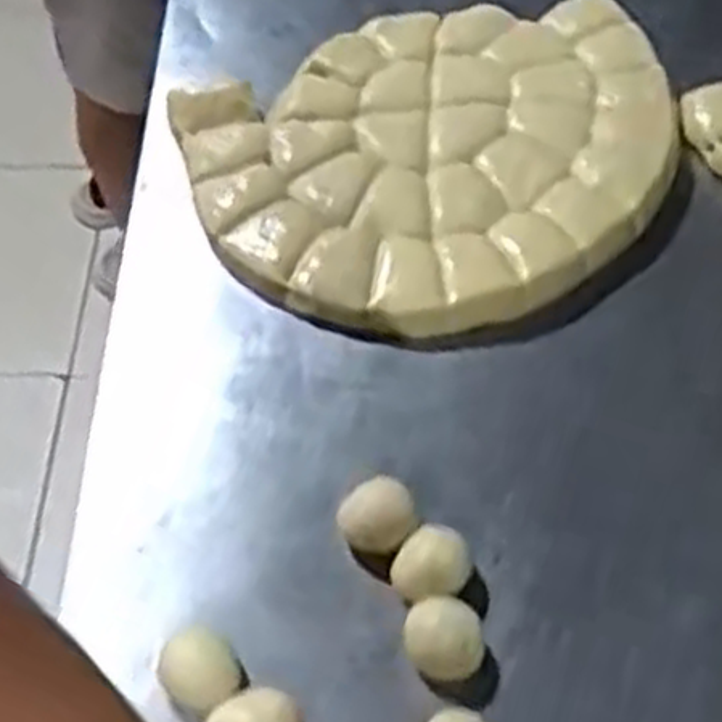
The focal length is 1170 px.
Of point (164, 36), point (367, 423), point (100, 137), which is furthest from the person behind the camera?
point (100, 137)

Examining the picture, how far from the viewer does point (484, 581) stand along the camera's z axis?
599mm

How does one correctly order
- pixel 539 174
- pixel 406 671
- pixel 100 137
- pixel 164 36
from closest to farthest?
pixel 406 671, pixel 539 174, pixel 164 36, pixel 100 137

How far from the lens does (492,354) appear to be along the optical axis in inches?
26.06

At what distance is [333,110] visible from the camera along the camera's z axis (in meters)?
0.75

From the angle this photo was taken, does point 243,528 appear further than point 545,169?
No

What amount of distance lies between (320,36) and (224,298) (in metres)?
0.21

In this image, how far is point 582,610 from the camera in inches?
23.30

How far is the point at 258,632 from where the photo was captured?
23.16 inches

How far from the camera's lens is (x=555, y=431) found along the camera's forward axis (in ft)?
2.08

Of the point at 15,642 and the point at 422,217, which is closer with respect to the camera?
the point at 15,642

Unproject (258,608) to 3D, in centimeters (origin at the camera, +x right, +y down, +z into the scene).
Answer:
(-5.2, 12.4, 59.7)

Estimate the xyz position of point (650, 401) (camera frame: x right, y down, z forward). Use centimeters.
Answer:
(15.9, 2.2, 63.7)

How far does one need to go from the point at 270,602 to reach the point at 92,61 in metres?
0.98

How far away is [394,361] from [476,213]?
0.11 m

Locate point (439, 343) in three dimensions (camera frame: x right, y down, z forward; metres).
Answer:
(0.046, -0.010, 0.672)

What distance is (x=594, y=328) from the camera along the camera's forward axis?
0.67 meters

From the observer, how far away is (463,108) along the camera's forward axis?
2.490 ft

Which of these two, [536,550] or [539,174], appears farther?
[539,174]

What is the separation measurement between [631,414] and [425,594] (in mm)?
154

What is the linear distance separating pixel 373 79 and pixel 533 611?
364mm

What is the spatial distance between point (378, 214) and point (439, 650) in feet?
0.88

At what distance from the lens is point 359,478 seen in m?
0.63
